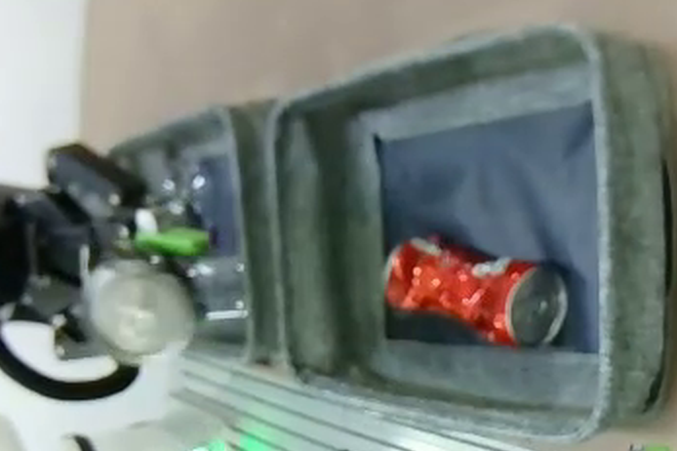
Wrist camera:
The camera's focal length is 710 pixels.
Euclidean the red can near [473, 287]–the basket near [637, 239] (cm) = 11.8
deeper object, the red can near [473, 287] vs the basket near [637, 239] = red can
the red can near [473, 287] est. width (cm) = 4.6
